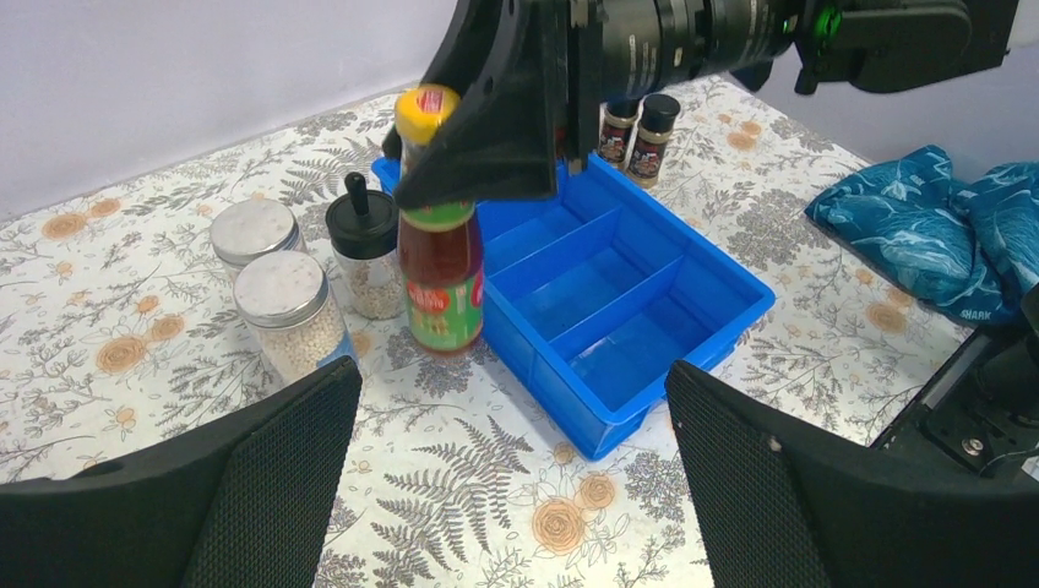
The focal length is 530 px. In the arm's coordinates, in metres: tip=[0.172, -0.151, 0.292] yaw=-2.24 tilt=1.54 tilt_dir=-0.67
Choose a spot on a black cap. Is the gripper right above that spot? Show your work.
Black cap: at (362, 213)
Where the gripper would land: (503, 576)
Error right in the image ≈ -0.122 m
Error up in the image ≈ 0.245 m
Image right, in the arm's axes = (cos(yaw), sin(yaw)) = (cos(-2.24), sin(-2.24)) = (-0.620, -0.784)
Image up, in the arm's axes = (-sin(yaw), cos(yaw)) = (0.784, -0.620)
Move = error right * image right + error up * image up = -0.122 * (-0.620, -0.784) + 0.245 * (0.784, -0.620) = (0.268, -0.056) m
Target = tip + move = (0.172, -0.151) + (0.268, -0.056) = (0.440, -0.207) m
Distance to move = sqrt(0.268^2 + (-0.056)^2) = 0.274 m
Lined up (within 0.02 m)? 0.274 >= 0.02, so no
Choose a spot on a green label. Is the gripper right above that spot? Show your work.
Green label: at (445, 309)
Where the gripper would land: (503, 576)
Error right in the image ≈ -0.042 m
Error up in the image ≈ 0.125 m
Image right, in the arm's axes = (cos(yaw), sin(yaw)) = (cos(-2.24), sin(-2.24)) = (-0.620, -0.784)
Image up, in the arm's axes = (-sin(yaw), cos(yaw)) = (0.784, -0.620)
Move = error right * image right + error up * image up = -0.042 * (-0.620, -0.784) + 0.125 * (0.784, -0.620) = (0.124, -0.045) m
Target = tip + move = (0.172, -0.151) + (0.124, -0.045) = (0.296, -0.196) m
Distance to move = sqrt(0.124^2 + (-0.045)^2) = 0.132 m
Lined up (within 0.02 m)? 0.132 >= 0.02, so no
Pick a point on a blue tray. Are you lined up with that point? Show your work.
Blue tray: at (669, 297)
Where the gripper would land: (503, 576)
Error right in the image ≈ 0.162 m
Error up in the image ≈ 0.256 m
Image right, in the arm's axes = (cos(yaw), sin(yaw)) = (cos(-2.24), sin(-2.24)) = (-0.620, -0.784)
Image up, in the arm's axes = (-sin(yaw), cos(yaw)) = (0.784, -0.620)
Move = error right * image right + error up * image up = 0.162 * (-0.620, -0.784) + 0.256 * (0.784, -0.620) = (0.100, -0.286) m
Target = tip + move = (0.172, -0.151) + (0.100, -0.286) = (0.272, -0.437) m
Distance to move = sqrt(0.100^2 + (-0.286)^2) = 0.303 m
Lined up (within 0.02 m)? 0.303 >= 0.02, so no
